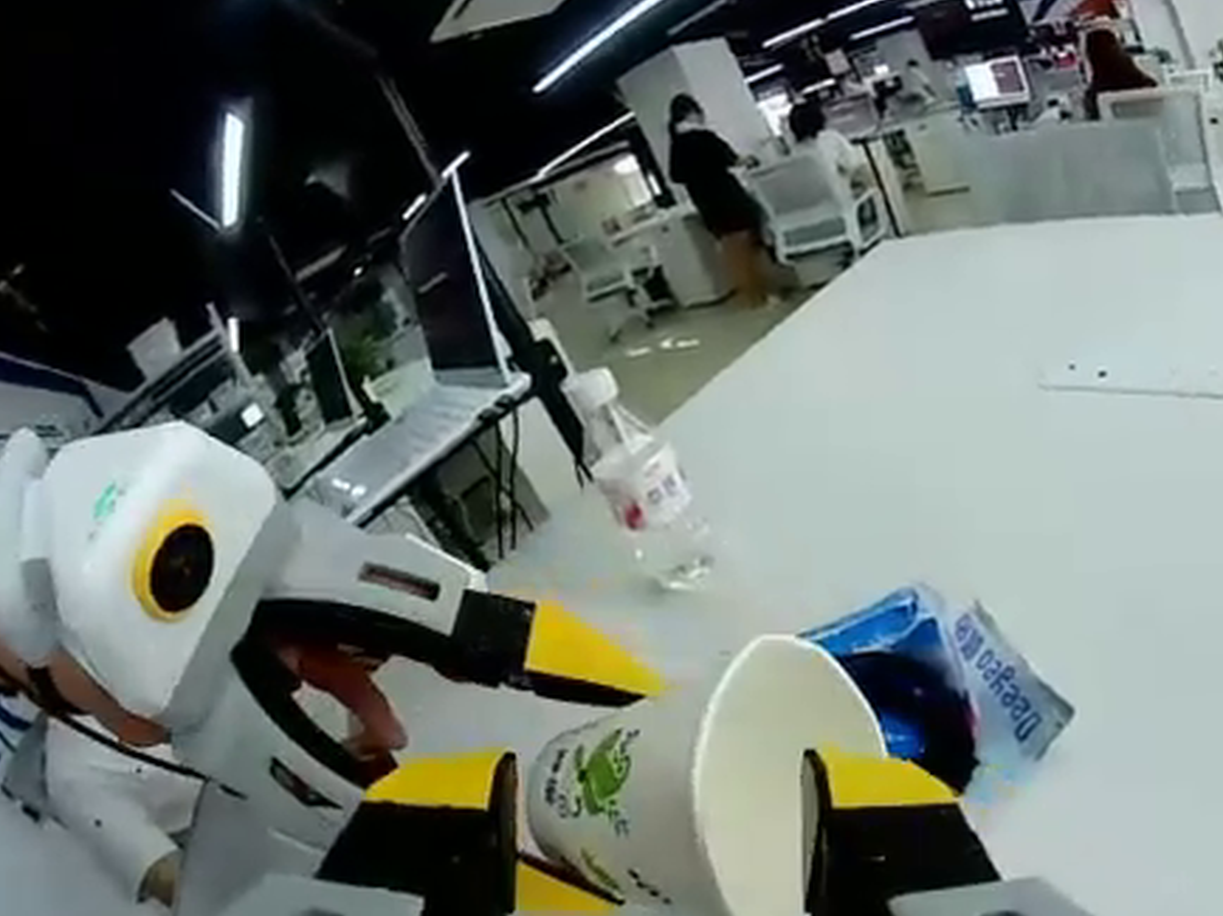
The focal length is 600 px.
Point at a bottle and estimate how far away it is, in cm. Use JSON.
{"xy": [635, 469], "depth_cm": 39.9}
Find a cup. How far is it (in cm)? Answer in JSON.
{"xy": [666, 799], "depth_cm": 9.8}
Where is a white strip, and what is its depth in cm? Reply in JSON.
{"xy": [573, 60], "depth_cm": 418.8}
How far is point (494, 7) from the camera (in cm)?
252.2
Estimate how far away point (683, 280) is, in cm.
424.2
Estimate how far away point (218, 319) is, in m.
3.664
